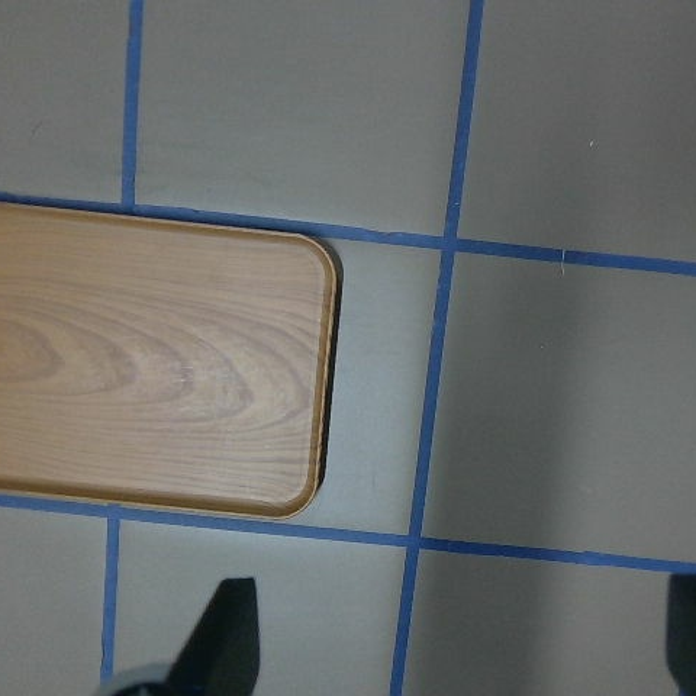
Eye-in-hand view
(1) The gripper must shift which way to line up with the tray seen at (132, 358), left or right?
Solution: Left for the tray seen at (132, 358).
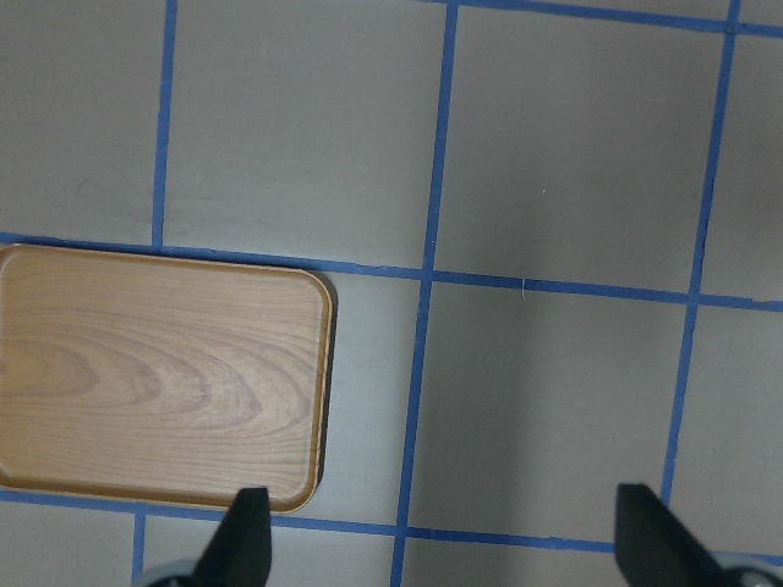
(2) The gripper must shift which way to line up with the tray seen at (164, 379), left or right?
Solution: Left for the tray seen at (164, 379).
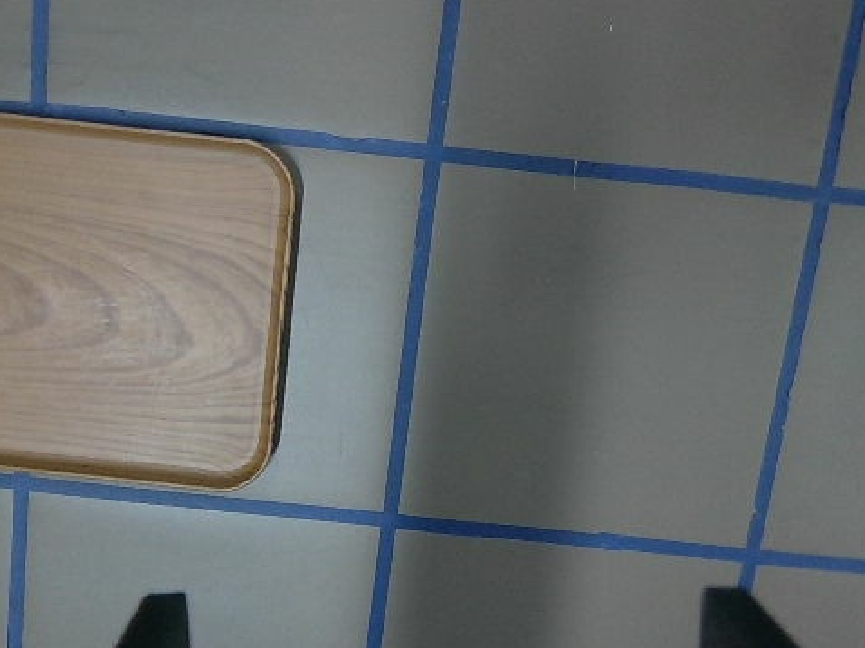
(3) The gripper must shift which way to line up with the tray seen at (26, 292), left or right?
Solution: Left for the tray seen at (26, 292).
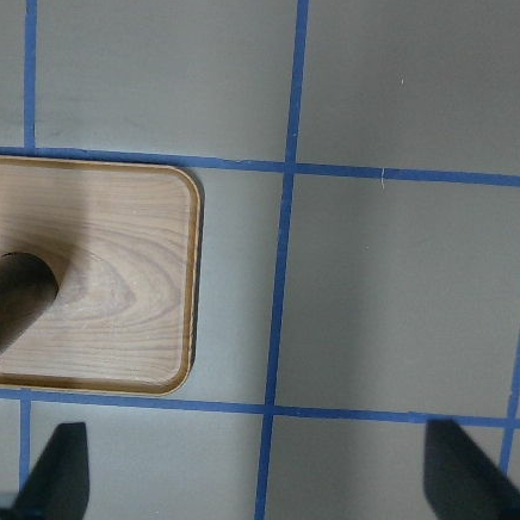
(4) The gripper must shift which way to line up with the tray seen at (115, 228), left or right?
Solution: Left for the tray seen at (115, 228).
